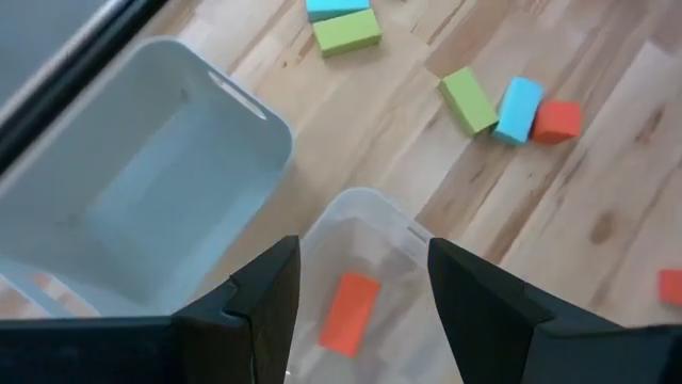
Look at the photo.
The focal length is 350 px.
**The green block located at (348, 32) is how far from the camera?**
about 32.9 centimetres

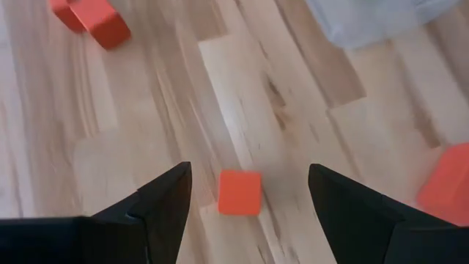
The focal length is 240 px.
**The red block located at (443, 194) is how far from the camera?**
about 17.7 centimetres

